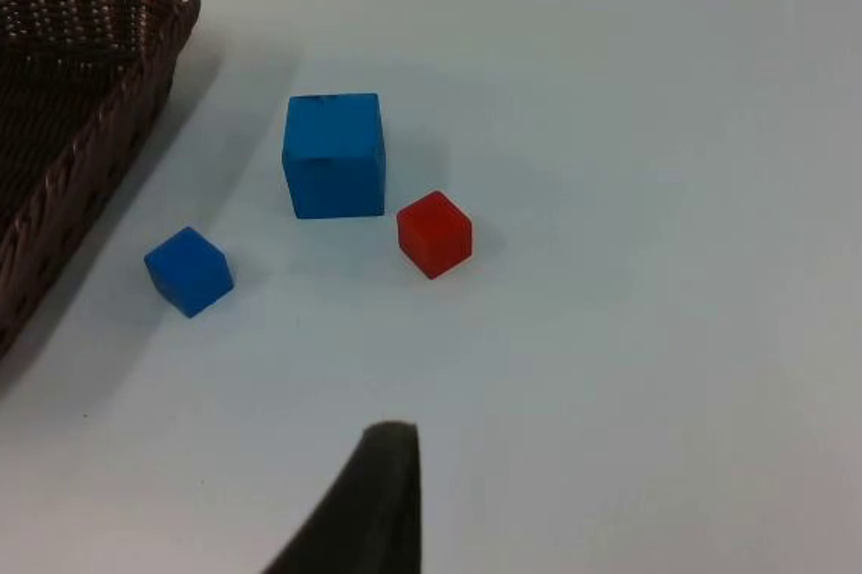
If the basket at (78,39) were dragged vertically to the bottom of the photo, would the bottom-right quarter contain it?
no
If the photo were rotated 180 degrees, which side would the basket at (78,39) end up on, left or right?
right
